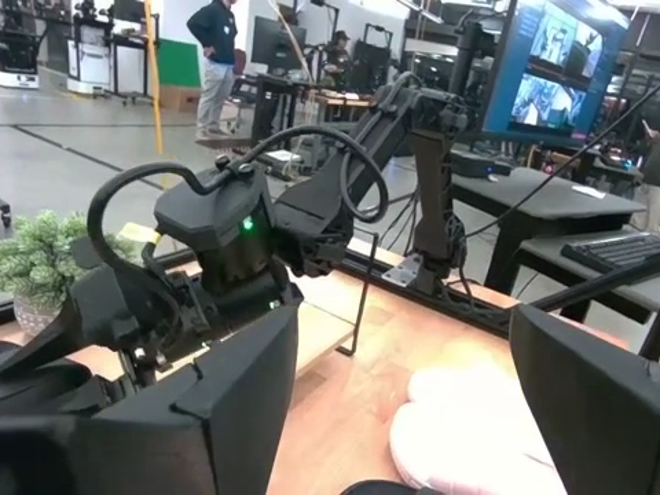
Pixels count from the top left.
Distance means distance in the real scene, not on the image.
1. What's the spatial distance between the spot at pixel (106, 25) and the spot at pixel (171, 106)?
104.4 centimetres
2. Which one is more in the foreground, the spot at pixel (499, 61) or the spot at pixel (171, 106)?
the spot at pixel (499, 61)
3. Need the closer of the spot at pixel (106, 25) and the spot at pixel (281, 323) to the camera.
the spot at pixel (281, 323)
